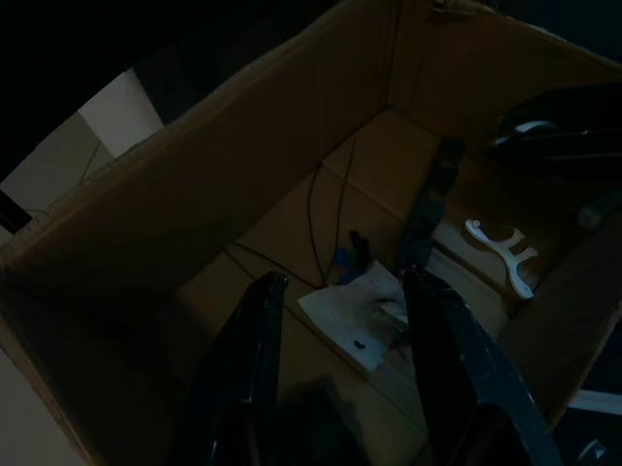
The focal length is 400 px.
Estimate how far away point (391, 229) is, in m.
0.413
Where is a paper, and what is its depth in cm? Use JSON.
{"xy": [344, 311], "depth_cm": 35.6}
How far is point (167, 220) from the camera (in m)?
0.313
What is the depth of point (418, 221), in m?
0.401
